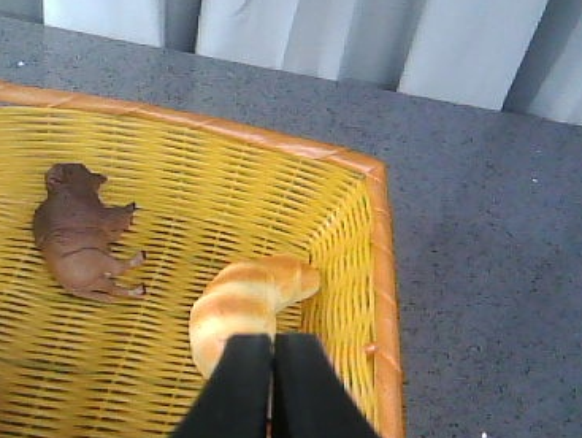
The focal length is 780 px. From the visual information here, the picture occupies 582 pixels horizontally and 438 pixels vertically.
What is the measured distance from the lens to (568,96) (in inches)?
27.86

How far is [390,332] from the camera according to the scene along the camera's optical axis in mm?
420

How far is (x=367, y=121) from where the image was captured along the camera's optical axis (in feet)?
2.166

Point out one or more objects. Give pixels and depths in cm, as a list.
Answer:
- croissant toy [246, 302]: 43.9 cm
- yellow basket [379, 251]: 46.6 cm

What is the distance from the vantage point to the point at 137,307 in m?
0.471

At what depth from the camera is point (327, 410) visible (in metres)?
0.090

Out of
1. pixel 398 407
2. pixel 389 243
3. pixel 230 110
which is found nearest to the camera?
pixel 398 407

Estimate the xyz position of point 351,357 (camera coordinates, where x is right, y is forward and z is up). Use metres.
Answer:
(0.033, 0.431, -0.076)

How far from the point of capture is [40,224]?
468 mm

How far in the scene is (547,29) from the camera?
66.7cm

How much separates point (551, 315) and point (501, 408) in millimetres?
97

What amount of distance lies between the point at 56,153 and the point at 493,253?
1.048ft

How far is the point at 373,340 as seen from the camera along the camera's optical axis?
423 millimetres

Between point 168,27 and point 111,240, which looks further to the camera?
point 168,27

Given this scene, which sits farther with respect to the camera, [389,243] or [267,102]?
[267,102]

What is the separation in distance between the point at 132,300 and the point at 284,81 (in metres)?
0.278

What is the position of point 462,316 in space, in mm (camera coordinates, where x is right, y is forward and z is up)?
(115, 532, -66)

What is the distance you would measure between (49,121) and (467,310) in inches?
11.93
